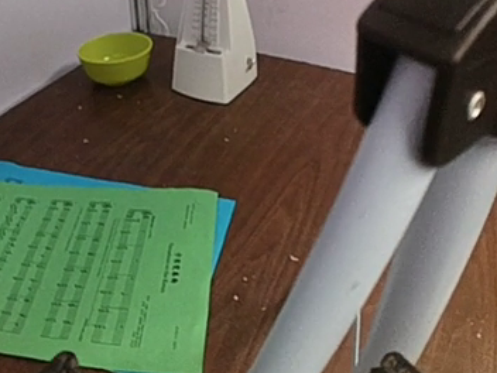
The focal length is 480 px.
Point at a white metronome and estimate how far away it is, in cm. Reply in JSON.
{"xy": [216, 43], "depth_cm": 61.6}
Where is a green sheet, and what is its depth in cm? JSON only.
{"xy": [31, 271], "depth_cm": 39.3}
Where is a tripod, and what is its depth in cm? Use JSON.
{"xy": [492, 45], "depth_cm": 6.0}
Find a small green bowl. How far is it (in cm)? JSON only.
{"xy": [103, 67], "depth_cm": 64.4}
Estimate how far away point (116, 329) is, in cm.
34.4
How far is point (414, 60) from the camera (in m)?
0.06
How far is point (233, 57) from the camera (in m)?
0.63
